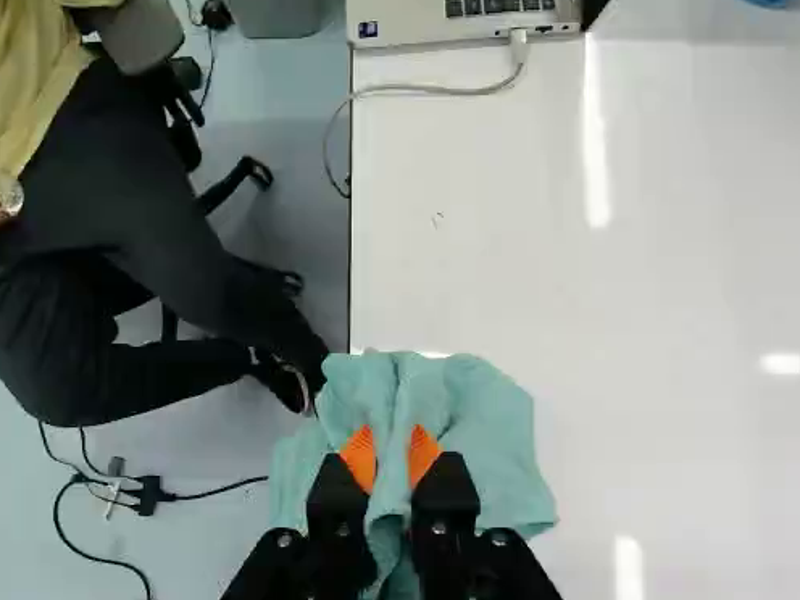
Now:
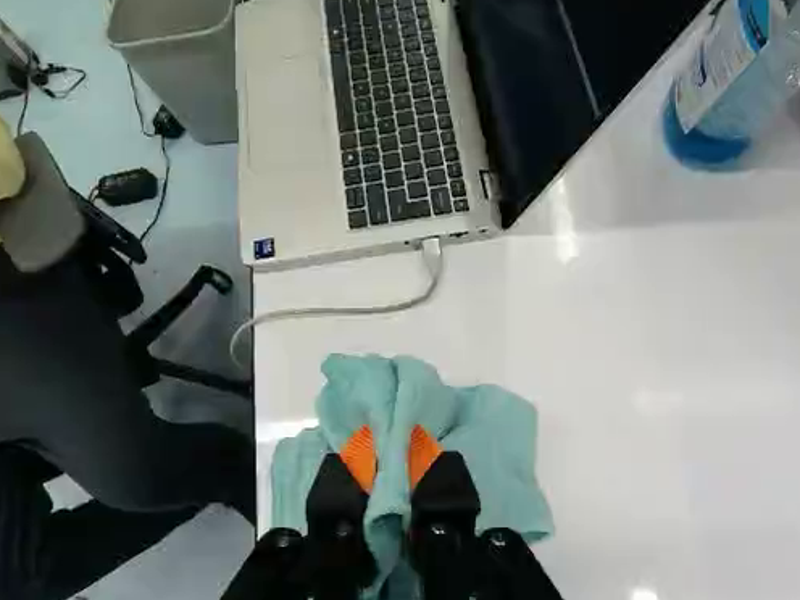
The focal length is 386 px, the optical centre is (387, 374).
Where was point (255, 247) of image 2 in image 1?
[360, 27]
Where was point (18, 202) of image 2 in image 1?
[118, 13]
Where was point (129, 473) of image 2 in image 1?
[201, 286]
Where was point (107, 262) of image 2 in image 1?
[173, 111]
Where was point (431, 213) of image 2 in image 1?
[520, 8]
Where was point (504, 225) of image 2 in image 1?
[583, 25]
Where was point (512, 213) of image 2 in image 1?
[591, 17]
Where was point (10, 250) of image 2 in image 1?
[112, 54]
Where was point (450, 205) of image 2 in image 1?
[538, 3]
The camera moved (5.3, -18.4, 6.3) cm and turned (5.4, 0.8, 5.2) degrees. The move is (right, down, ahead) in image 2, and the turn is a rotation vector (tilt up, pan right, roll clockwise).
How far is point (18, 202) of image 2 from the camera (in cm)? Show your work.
In image 1: (118, 13)
Lens distortion: too large to triangulate
Depth by eye ≈ 46.1 cm
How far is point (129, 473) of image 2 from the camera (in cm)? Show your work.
In image 1: (201, 286)
Lens distortion: small
Corrected for the turn = (201, 286) rotated by (-5.4, -0.8, -5.2) degrees = (192, 340)
Parallax in y = 340 − 473 = -133 px
Pixels from centre = 340 − 374 = -34 px
Depth = (focal length × move down − pixels from centre × move ahead) / parallax = (386 × (-18.4) − (-34) × 6.3) / (-133) = (-7102.4 − (-214.2)) / (-133) = -6888.2 / (-133) = 51.8 cm
